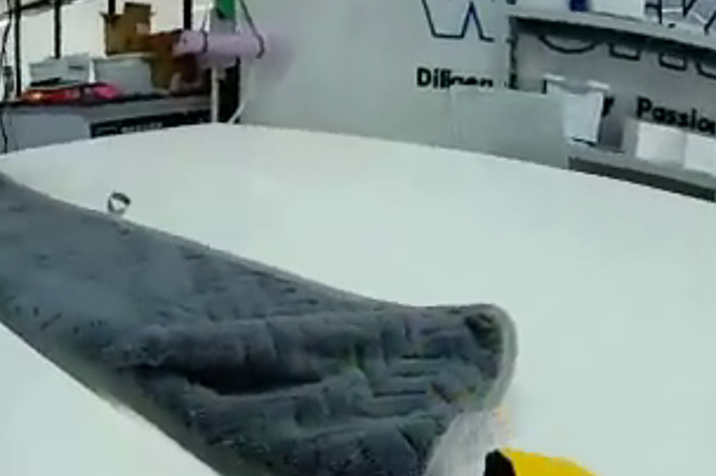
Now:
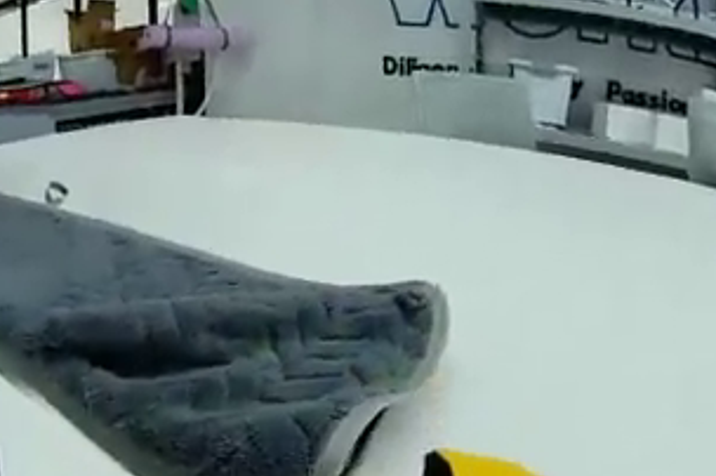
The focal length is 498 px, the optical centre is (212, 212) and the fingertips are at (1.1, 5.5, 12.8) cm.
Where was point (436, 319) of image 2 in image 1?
[506, 340]
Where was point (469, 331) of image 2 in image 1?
[529, 350]
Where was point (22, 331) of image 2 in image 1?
[118, 347]
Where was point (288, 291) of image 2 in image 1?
[366, 311]
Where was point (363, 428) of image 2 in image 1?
[457, 441]
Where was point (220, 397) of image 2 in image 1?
[319, 413]
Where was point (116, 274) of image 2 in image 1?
[195, 289]
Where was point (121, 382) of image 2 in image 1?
[223, 400]
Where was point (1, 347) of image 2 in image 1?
[89, 362]
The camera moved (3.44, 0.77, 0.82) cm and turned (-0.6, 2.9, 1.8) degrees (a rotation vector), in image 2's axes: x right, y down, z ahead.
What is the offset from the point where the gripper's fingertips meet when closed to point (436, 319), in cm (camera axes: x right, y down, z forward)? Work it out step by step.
Match in image 1: (506, 340)
Lens distortion: too large to triangulate
Estimated depth ≈ 21.5 cm
Right of the camera ≈ 10.6 cm
Down from the camera ≈ 5.0 cm
From the fingertips = (right, down, depth) - fingertips = (10.6, 5.0, 21.5) - (1.1, 5.5, 12.8) = (9.5, -0.5, 8.7) cm
Is that point where the fingertips would close? no
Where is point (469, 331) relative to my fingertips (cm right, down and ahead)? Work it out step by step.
Match in image 1: (529, 350)
Lens distortion: too large to triangulate
Estimated depth ≈ 25.3 cm
Right of the camera ≈ 14.7 cm
Down from the camera ≈ 6.8 cm
From the fingertips = (right, down, depth) - fingertips = (14.7, 6.8, 25.3) - (1.1, 5.5, 12.8) = (13.6, 1.3, 12.5) cm
Is that point where the fingertips would close? no
